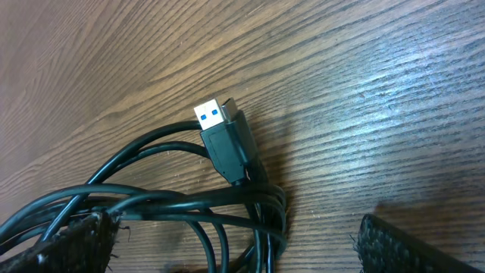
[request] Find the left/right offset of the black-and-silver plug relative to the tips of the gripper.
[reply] 0.6 cm left
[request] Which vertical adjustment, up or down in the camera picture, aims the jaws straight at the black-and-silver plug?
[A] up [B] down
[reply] [A]
